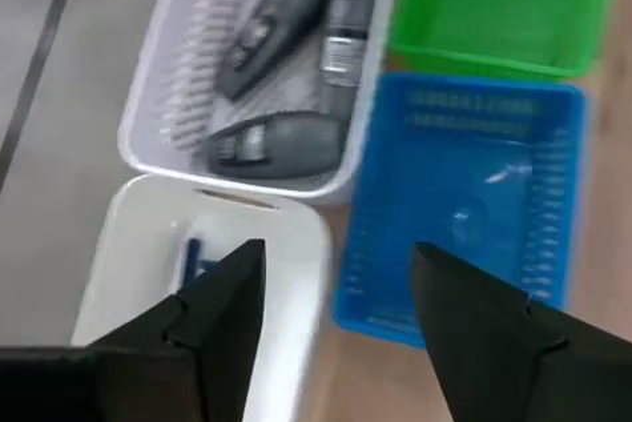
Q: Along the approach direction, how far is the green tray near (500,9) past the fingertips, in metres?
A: 0.23 m
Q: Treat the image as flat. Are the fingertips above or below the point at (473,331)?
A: above
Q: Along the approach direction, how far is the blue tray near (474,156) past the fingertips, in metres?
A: 0.18 m
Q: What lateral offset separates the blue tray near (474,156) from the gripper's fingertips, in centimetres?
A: right 10 cm
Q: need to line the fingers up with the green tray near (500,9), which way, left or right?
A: right
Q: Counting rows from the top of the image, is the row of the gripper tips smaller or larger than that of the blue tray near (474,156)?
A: larger
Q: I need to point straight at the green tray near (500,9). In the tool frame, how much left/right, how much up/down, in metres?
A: right 0.13 m, then up 0.07 m
